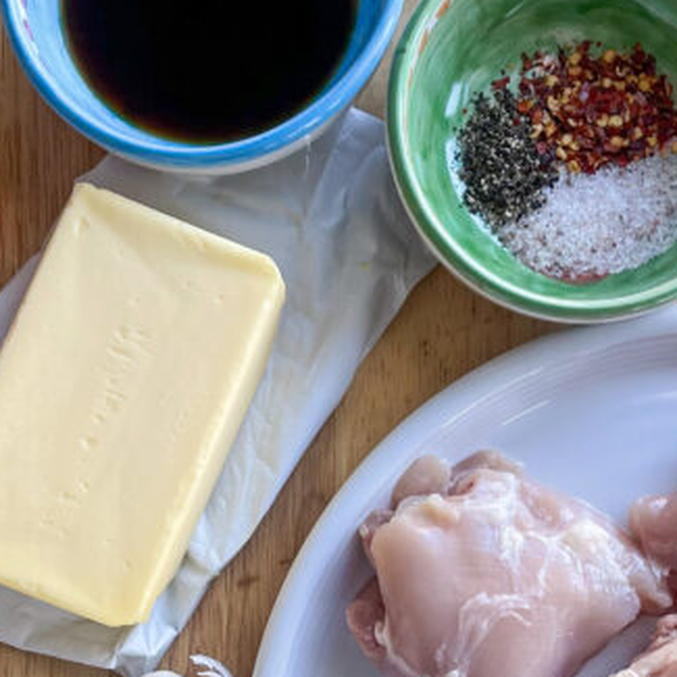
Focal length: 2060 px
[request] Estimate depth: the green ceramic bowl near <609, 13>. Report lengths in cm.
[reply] 56.3
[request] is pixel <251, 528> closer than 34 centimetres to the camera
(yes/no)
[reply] No
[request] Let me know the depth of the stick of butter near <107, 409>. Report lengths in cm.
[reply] 54.4
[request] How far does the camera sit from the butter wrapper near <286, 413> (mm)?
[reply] 566
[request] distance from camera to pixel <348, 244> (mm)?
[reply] 570
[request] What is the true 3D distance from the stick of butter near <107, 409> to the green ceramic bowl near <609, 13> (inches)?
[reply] 6.9
